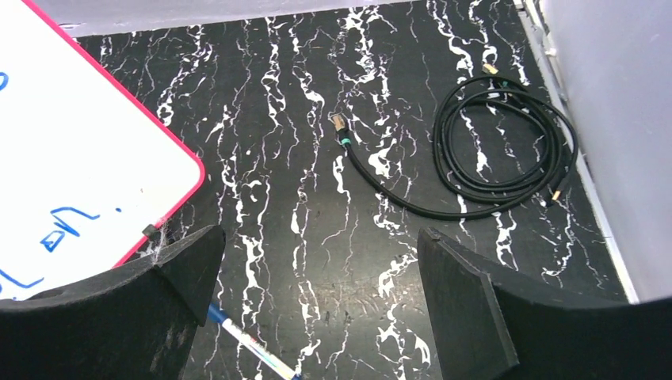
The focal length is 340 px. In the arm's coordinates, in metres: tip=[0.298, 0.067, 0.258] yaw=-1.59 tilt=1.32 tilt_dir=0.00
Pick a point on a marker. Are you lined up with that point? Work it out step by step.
Marker: pixel (249, 344)
Spot straight below the gripper: (351, 307)
Gap right in the image ≈ -0.109 m
Gap up in the image ≈ -0.035 m
Image right, in the arm's axes = (cos(yaw), sin(yaw)) = (cos(-1.59), sin(-1.59)) = (-0.019, -1.000)
Image up, in the arm's axes = (-sin(yaw), cos(yaw)) = (1.000, -0.019)
Move = gap right × image right + gap up × image up = -0.109 × (-0.019, -1.000) + (-0.035) × (1.000, -0.019) = (-0.033, 0.110) m
New position = tip + move = (0.298, 0.067) + (-0.033, 0.110) = (0.265, 0.177) m
Length of the move = √((-0.033)² + 0.110²) = 0.115 m
Lined up (within 0.02 m)? 0.115 ≥ 0.02, so no
